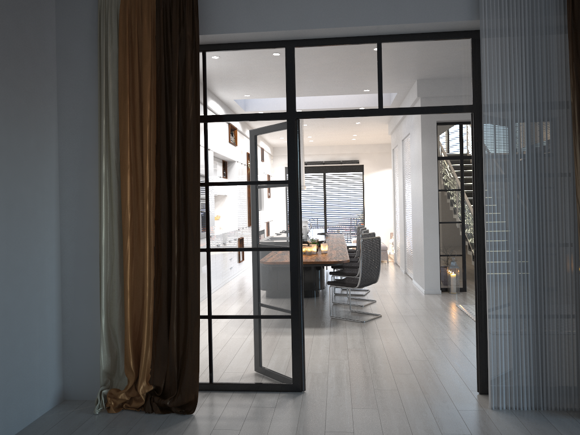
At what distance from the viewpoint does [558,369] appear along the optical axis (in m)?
3.43

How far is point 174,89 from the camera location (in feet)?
11.8

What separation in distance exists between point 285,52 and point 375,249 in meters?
3.20

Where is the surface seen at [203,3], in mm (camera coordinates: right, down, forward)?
(-636, -1479, 3700)

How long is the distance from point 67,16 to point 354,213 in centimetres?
1351

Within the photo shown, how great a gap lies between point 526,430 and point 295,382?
63.0 inches

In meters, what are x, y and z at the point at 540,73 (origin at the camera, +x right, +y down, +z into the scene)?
(1.72, -0.90, 3.44)

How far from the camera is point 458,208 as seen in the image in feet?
26.2

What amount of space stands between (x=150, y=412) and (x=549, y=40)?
3.77m

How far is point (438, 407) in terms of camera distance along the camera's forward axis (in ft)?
11.5

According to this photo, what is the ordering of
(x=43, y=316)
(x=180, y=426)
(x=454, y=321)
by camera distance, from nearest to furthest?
(x=180, y=426) < (x=43, y=316) < (x=454, y=321)

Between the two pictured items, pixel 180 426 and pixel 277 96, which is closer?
pixel 180 426

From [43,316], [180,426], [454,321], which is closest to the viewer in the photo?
[180,426]

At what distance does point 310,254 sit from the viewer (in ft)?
21.1

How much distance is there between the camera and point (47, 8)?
3.70m

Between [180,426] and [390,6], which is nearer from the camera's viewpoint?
[180,426]

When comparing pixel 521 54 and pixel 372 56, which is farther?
pixel 372 56

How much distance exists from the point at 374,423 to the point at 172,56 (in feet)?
9.41

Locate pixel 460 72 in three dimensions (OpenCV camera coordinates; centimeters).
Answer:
(127, -98, 374)

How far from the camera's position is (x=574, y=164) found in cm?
341

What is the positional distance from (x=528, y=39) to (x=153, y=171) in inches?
110

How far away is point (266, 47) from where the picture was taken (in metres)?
3.87

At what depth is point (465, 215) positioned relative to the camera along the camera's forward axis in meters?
9.76
